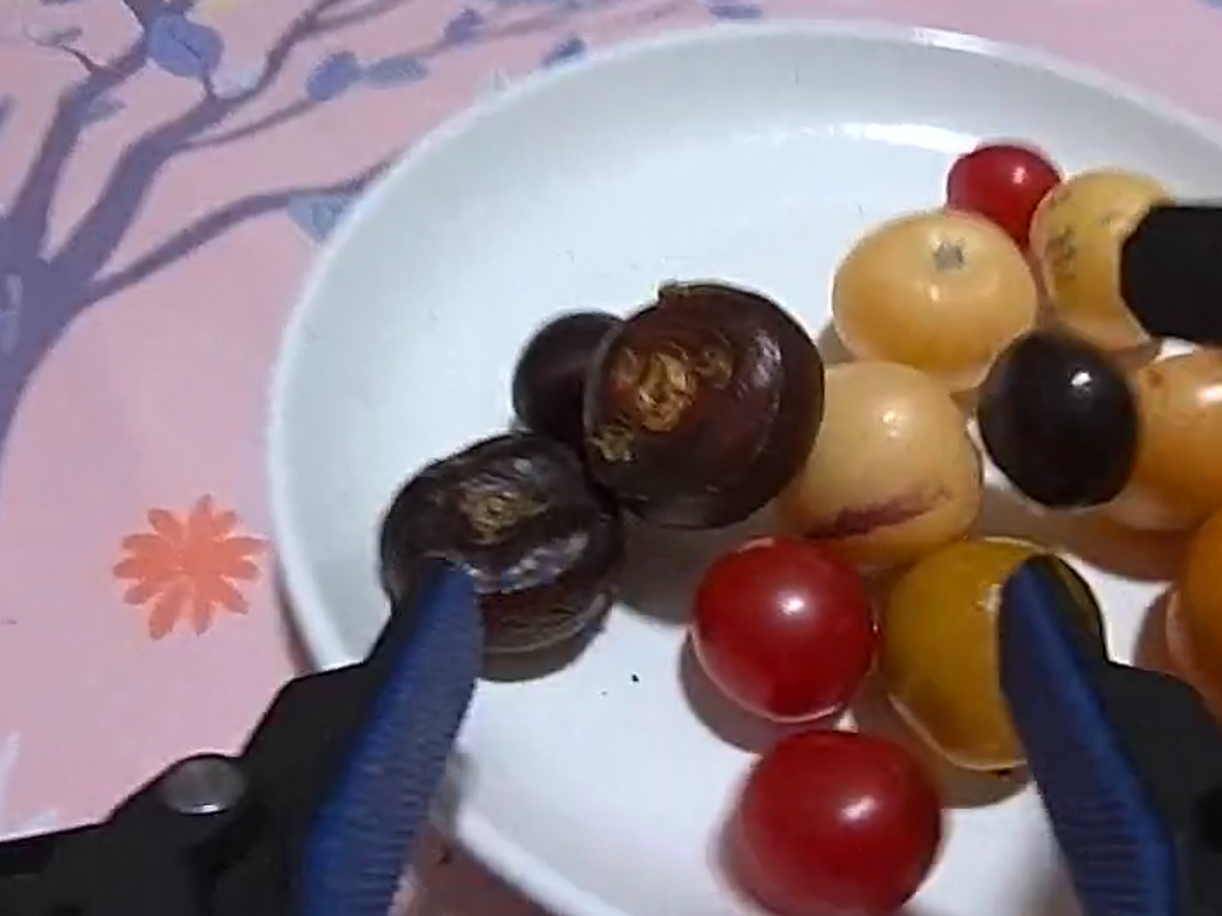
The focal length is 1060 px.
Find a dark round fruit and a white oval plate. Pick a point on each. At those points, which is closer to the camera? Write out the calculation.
Dark round fruit: pixel (1058, 420), depth ≈ 17.0 cm
White oval plate: pixel (680, 144), depth ≈ 27.9 cm
Compare the depths: 17.0 < 27.9
Answer: dark round fruit
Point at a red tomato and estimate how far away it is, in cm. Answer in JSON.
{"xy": [839, 826], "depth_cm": 13.6}
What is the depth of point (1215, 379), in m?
0.182
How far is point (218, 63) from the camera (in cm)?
33.8
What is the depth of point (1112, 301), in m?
0.220
